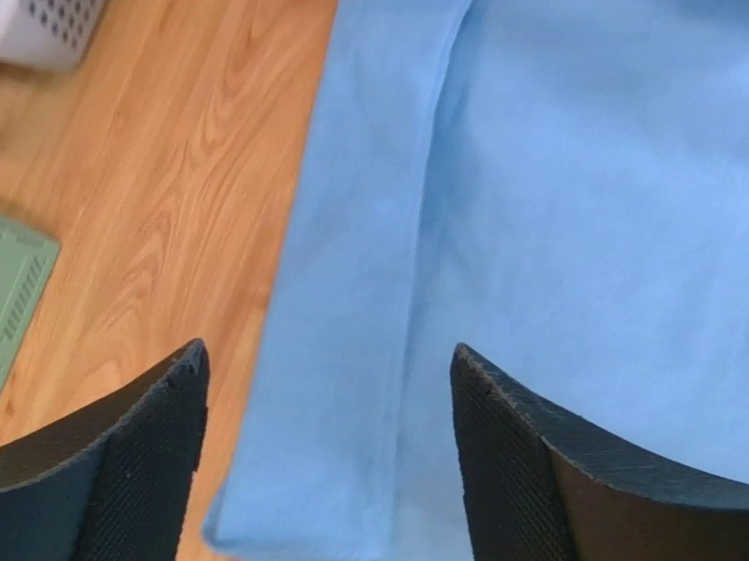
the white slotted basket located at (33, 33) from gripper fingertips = 32 centimeters
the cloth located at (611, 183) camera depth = 33 centimeters
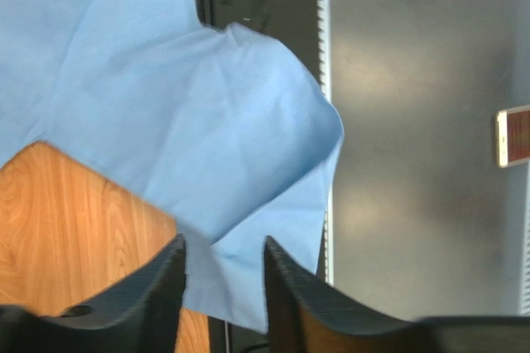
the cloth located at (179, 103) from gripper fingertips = 23 centimeters
